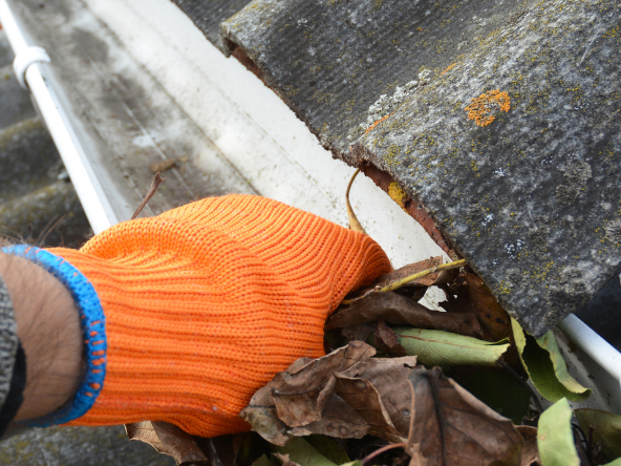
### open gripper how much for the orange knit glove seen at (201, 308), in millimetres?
114 millimetres

